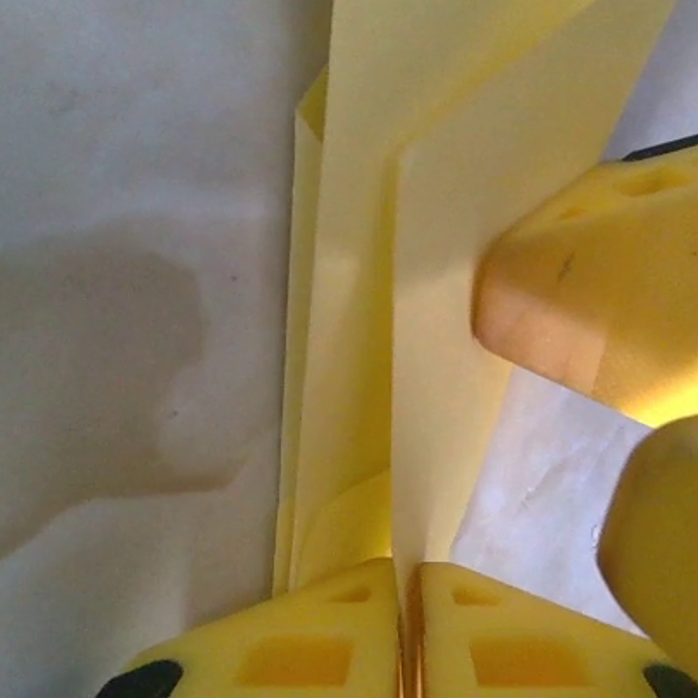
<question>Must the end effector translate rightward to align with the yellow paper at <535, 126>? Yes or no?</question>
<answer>yes</answer>
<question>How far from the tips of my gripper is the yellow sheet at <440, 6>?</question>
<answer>7.7 centimeters from the fingertips.</answer>
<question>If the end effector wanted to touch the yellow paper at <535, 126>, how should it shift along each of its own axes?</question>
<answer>It's 1.8 centimeters right, 5.7 centimeters up and 3.6 centimeters forward in the gripper's frame.</answer>
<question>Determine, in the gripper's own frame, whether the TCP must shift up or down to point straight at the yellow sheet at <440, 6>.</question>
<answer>In gripper coordinates, the vertical direction toward the yellow sheet at <440, 6> is up.</answer>
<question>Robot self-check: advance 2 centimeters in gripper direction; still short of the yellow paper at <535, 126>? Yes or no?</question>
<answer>yes</answer>
